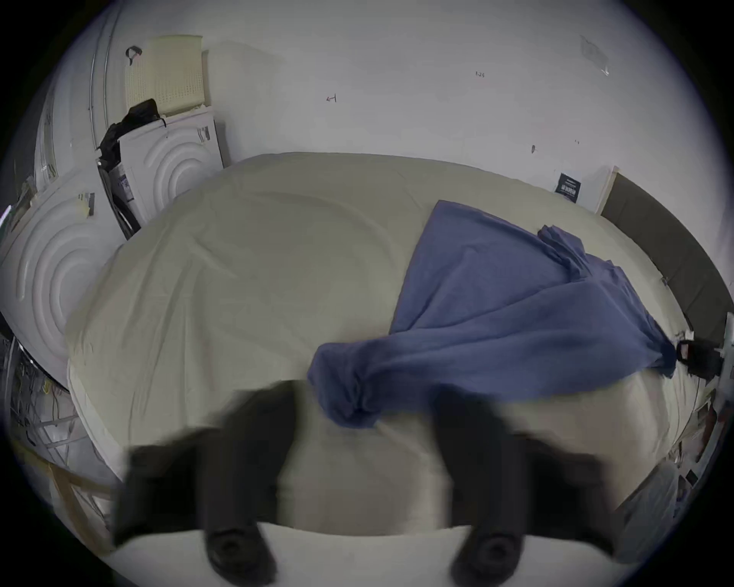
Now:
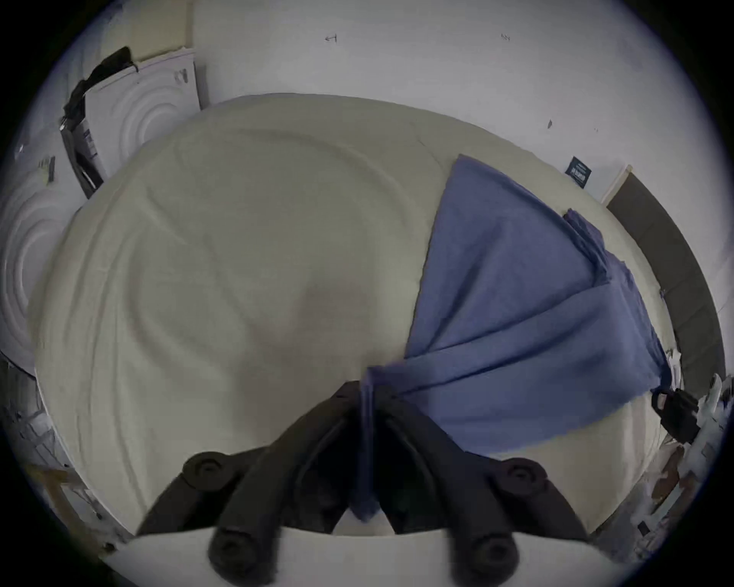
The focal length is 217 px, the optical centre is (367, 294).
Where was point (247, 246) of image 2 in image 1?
[285, 276]
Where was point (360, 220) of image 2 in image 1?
[358, 257]
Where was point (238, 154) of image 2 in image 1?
[267, 211]
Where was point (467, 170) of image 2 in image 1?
[443, 213]
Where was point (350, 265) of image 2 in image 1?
[352, 285]
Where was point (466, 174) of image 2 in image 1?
[442, 216]
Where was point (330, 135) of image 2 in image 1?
[335, 194]
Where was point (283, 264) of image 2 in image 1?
[309, 286]
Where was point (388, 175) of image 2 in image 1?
[379, 224]
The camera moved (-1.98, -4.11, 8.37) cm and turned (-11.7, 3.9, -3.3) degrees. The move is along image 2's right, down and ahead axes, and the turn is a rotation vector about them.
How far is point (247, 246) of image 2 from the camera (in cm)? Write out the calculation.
In image 1: (285, 276)
Lens distortion: too large to triangulate
Depth ≈ 15.2 cm
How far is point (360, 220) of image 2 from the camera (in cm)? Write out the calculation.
In image 1: (358, 257)
Lens distortion: small
Corrected for the turn = (358, 257) rotated by (11.7, -3.9, 3.3) degrees = (346, 208)
Disparity in x = 346 - 360 = -14 px
Pixels from centre = 346 - 367 = -21 px
Depth = (focal length · move right - pixels from centre · move ahead) / disparity = (217 · (-1.98) - (-21) · 8.37) / (-14) = (-429.66 - (-175.77)) / (-14) = -253.89 / (-14) = 18.1 cm
